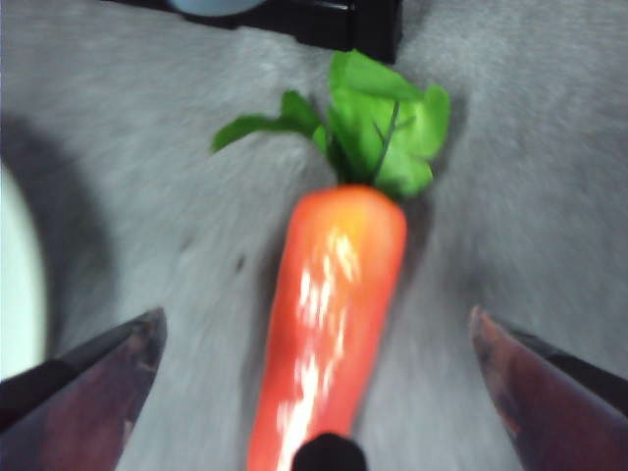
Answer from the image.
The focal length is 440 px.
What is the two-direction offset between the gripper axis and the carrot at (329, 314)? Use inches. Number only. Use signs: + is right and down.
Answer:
(0.1, -0.1)
